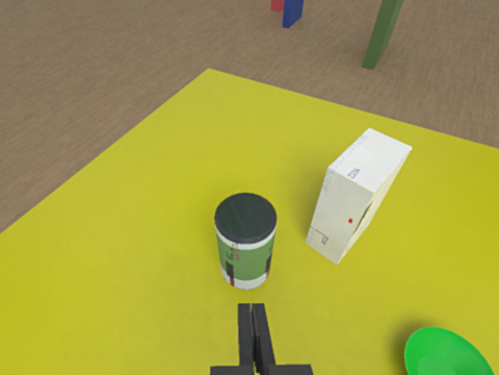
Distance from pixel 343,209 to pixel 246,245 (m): 0.118
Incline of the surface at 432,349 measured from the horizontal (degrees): 43
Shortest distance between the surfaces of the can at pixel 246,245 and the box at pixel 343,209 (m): 0.060
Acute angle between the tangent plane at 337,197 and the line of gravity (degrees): 0
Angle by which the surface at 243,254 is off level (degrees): 90
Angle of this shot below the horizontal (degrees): 49
